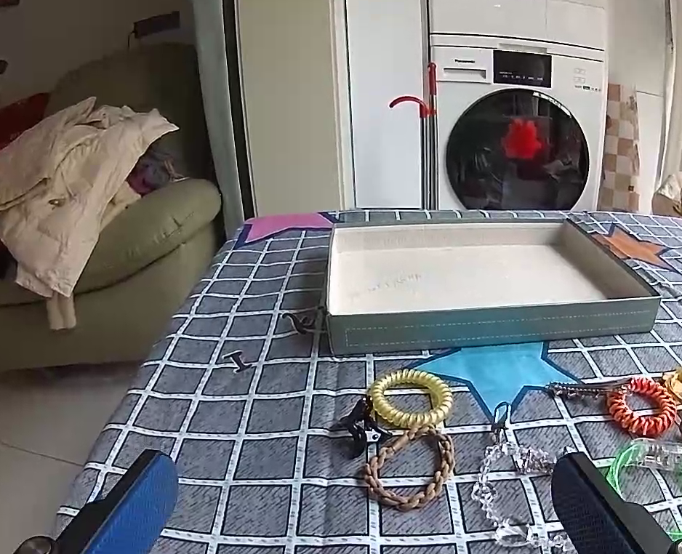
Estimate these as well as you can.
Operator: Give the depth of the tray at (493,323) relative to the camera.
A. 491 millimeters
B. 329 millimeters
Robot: B. 329 millimeters
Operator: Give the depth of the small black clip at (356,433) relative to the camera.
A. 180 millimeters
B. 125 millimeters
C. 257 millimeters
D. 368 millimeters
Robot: C. 257 millimeters
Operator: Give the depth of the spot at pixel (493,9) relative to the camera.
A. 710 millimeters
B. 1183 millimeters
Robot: B. 1183 millimeters
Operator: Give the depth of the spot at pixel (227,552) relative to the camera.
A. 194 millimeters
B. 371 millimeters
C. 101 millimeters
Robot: A. 194 millimeters
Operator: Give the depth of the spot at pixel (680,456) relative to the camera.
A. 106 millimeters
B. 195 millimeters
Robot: B. 195 millimeters
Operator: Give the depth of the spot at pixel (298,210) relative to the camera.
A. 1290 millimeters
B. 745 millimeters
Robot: A. 1290 millimeters
